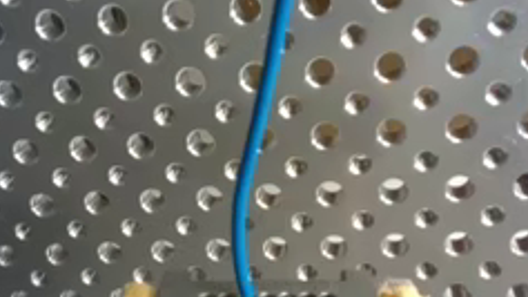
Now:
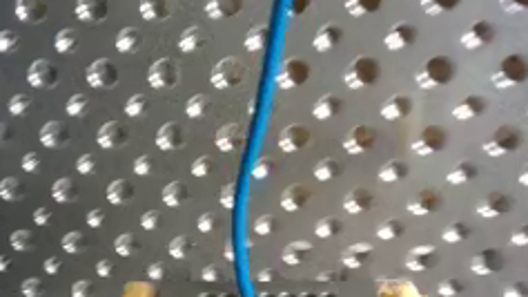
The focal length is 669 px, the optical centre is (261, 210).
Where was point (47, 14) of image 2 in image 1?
out of view
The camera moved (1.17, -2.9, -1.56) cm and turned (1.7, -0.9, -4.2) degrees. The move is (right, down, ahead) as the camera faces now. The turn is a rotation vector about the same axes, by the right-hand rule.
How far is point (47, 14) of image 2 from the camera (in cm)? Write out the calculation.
Same point in image 1: out of view, so can't triangulate
Depth by eye: about 20.2 cm
